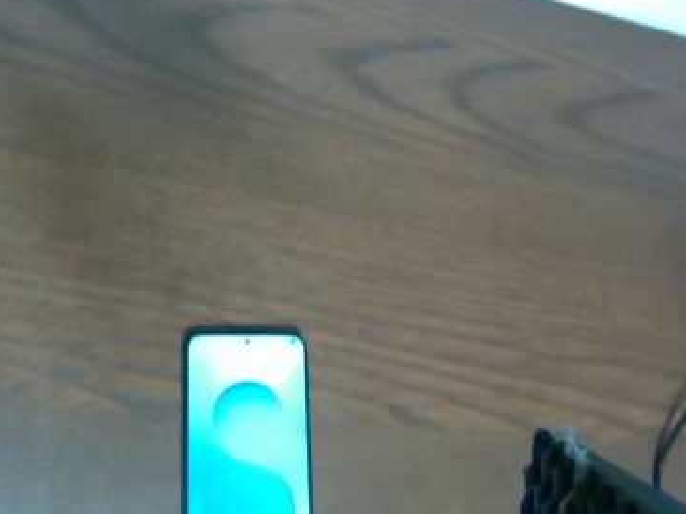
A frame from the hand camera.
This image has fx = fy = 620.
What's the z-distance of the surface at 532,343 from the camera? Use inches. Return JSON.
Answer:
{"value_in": 18.2}
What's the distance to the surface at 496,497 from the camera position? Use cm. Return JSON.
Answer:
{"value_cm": 42.2}
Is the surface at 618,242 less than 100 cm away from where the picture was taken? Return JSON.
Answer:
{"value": true}
